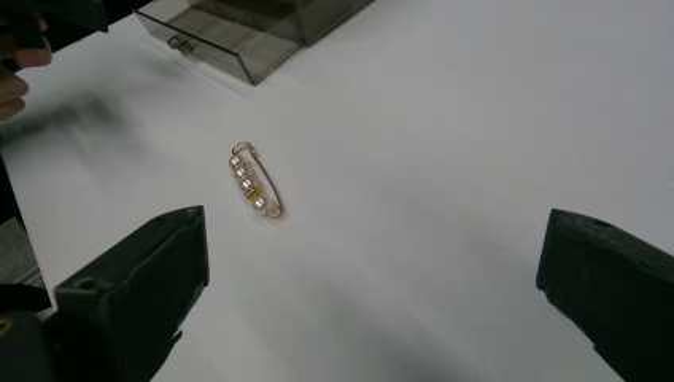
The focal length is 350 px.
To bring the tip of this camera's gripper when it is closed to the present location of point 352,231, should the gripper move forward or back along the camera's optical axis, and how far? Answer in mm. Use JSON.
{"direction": "forward", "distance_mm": 69}

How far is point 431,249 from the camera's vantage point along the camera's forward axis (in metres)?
0.165

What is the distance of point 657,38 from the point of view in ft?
0.698

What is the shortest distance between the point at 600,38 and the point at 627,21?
0.081 ft

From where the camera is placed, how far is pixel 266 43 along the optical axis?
0.291 m

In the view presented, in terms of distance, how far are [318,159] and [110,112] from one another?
0.237 m

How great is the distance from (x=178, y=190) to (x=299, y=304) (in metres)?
0.127

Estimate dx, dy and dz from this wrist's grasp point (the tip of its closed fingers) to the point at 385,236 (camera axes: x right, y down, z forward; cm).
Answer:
(1.6, 1.6, 6.3)

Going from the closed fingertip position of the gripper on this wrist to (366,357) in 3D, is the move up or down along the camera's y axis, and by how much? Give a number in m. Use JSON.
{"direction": "down", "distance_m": 0.062}

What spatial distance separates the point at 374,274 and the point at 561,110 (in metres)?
0.144

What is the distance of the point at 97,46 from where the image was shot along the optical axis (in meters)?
0.441

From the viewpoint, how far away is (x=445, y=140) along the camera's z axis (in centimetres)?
20.5

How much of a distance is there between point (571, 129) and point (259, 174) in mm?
184

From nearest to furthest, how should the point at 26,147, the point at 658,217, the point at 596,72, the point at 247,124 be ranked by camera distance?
the point at 658,217
the point at 596,72
the point at 247,124
the point at 26,147

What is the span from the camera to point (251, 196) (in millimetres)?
211

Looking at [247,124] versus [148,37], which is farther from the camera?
[148,37]

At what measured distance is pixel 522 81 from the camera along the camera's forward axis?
219 millimetres

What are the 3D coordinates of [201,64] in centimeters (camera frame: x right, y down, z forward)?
(-13.6, -12.7, 34.5)

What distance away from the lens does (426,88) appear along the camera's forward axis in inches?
9.38

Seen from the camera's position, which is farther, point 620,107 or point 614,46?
point 614,46

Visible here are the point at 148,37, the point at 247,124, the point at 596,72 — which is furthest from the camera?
the point at 148,37

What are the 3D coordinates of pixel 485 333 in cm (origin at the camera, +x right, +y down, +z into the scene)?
(5.9, 5.7, 13.7)

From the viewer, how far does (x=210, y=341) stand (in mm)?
163

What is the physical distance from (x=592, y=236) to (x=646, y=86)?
0.182 meters

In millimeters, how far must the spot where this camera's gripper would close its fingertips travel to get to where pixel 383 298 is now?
62

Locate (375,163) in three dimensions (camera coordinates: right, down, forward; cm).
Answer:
(2.4, -1.7, 20.7)
